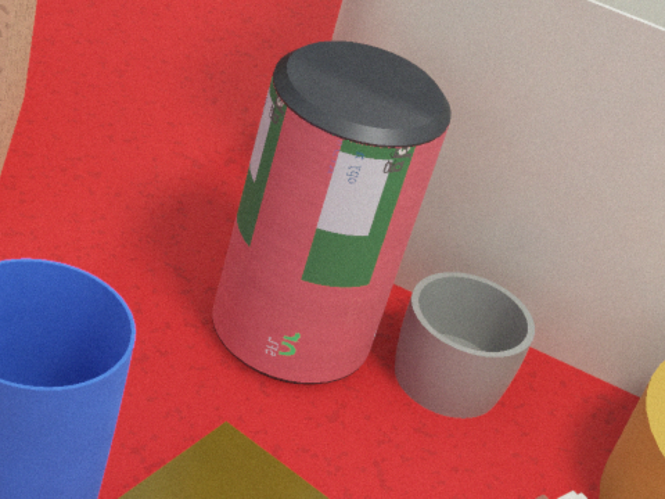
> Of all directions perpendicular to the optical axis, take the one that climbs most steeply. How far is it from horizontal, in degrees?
about 54°
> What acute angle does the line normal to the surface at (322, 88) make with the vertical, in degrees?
about 0°
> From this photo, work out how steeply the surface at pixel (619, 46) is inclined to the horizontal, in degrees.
about 90°
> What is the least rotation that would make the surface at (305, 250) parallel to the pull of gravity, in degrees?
about 0°
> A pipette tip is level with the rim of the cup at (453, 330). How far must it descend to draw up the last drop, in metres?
about 0.03 m
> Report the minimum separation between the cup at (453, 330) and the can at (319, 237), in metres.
about 0.01 m
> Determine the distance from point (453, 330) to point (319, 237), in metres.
about 0.11 m
